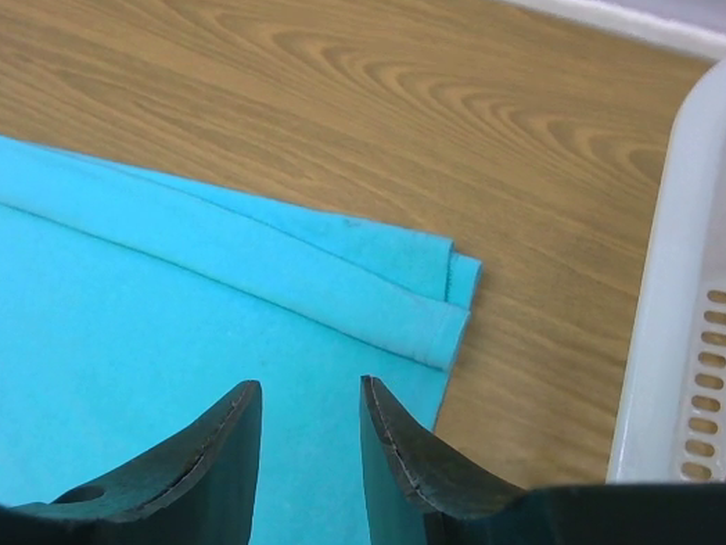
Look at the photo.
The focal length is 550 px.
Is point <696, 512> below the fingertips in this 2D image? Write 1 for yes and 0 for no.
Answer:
1
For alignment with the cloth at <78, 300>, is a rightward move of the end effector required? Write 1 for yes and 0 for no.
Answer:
0
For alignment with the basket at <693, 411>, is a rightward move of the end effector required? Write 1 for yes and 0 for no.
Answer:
1
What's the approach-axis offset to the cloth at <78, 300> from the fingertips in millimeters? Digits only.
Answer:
135
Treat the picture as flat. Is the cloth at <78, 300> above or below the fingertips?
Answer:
above
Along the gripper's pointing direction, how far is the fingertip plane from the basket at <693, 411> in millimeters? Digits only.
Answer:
35
